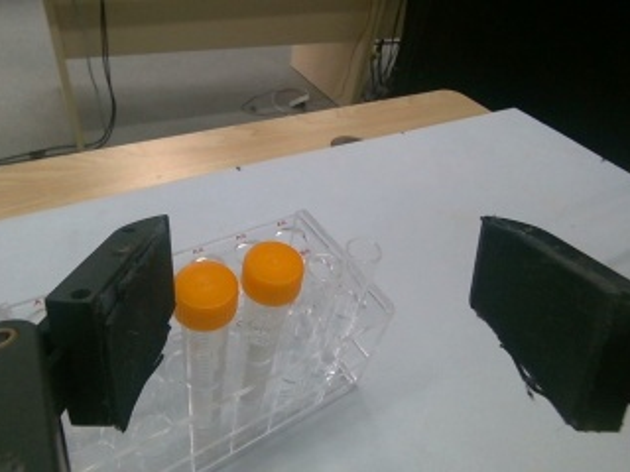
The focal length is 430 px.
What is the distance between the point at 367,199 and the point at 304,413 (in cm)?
20.5

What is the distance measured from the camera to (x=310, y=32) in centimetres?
163.1

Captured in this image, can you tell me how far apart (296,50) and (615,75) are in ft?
5.332

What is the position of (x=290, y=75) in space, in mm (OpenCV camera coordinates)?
(-133, -841, 2237)

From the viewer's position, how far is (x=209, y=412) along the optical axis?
0.169m

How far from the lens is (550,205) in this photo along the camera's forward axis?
1.387ft

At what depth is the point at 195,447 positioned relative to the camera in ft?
0.639

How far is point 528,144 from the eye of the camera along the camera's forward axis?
508 millimetres

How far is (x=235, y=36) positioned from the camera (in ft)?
4.892

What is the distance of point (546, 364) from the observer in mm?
82

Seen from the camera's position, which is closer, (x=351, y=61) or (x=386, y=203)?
(x=386, y=203)

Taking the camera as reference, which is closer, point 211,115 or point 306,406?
point 306,406

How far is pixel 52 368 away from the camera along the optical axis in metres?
0.059

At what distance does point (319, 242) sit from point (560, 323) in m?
0.155

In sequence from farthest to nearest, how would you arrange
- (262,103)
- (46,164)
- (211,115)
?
(262,103), (211,115), (46,164)

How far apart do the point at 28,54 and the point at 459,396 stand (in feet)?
8.261

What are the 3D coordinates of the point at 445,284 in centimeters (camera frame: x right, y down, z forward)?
(9.5, 3.5, 32.3)

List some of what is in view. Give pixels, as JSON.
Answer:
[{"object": "clear plastic rack", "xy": [335, 325]}]
